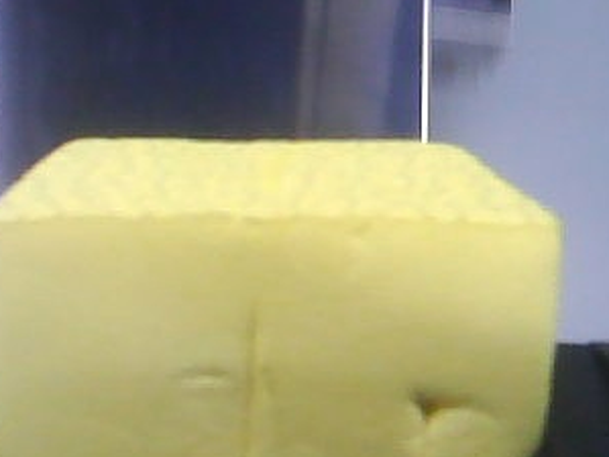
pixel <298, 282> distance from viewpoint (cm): 9.2
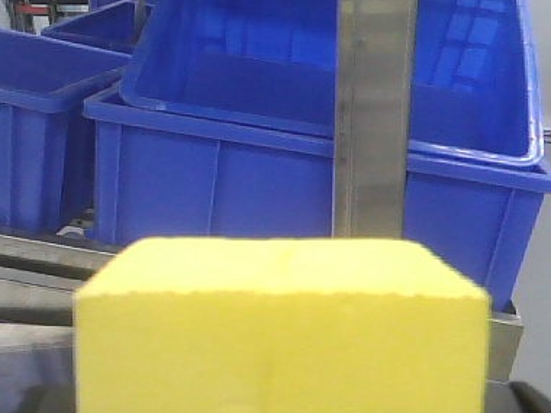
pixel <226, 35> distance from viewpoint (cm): 98.8
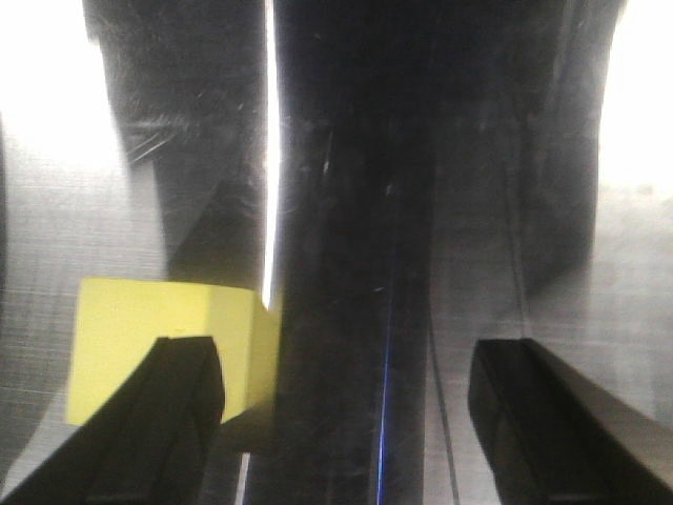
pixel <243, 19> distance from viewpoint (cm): 30.8
